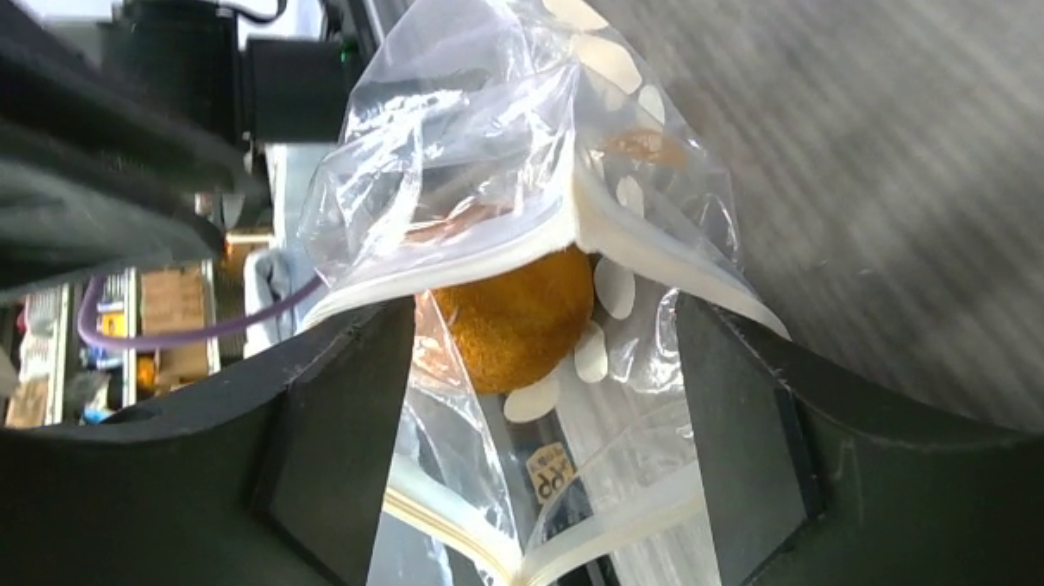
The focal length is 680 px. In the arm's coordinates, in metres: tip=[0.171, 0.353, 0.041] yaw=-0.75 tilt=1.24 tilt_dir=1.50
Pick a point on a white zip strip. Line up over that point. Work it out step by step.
White zip strip: at (658, 257)
Spot straight below the gripper: (653, 290)
Gap right in the picture ≈ 0.042 m
Gap up in the picture ≈ 0.013 m
Picture right, in the arm's axes = (cos(yaw), sin(yaw)) = (cos(-0.75), sin(-0.75)) = (0.732, -0.682)
Picture up, in the arm's axes = (-sin(yaw), cos(yaw)) = (0.682, 0.732)
Move = gap right × picture right + gap up × picture up = 0.042 × (0.732, -0.682) + 0.013 × (0.682, 0.732) = (0.040, -0.019) m
Goal = tip + move = (0.171, 0.353) + (0.040, -0.019) = (0.211, 0.334) m
Length of the move = √(0.040² + (-0.019)²) = 0.044 m
Lined up to begin with (within 0.02 m)? 0.044 ≥ 0.02, so no
